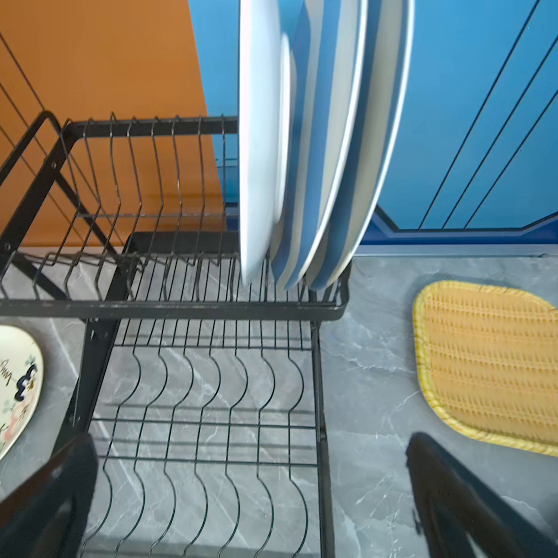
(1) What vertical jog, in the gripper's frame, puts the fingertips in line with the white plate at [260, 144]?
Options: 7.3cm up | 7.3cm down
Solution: 7.3cm up
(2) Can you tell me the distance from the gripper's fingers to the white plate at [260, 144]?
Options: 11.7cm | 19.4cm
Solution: 11.7cm
